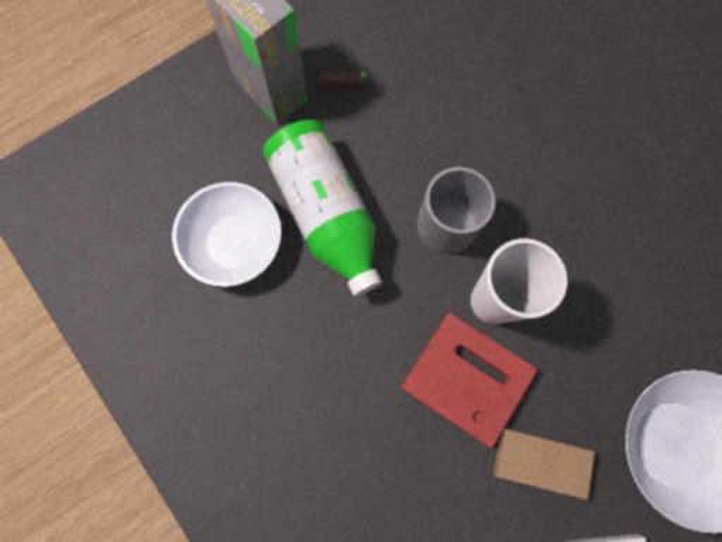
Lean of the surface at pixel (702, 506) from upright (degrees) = 33°
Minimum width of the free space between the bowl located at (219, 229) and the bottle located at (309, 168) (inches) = 0.6 in
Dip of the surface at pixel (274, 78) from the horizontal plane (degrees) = 90°
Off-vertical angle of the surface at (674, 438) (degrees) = 90°
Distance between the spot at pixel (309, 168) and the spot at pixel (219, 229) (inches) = 4.9 in
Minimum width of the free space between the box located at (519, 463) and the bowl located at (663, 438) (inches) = 1.2 in
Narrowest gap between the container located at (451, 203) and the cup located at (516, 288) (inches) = 1.2 in
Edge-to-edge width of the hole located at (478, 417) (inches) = 0.5 in
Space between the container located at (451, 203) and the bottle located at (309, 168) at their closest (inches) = 1.8 in
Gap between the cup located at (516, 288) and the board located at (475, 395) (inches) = 0.5 in
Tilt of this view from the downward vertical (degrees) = 13°
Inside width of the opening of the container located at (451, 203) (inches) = 2.3 in
